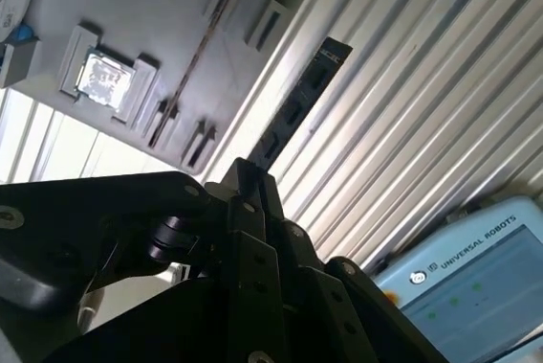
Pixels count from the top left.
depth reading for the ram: 14.4 cm
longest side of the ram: 5.5 cm
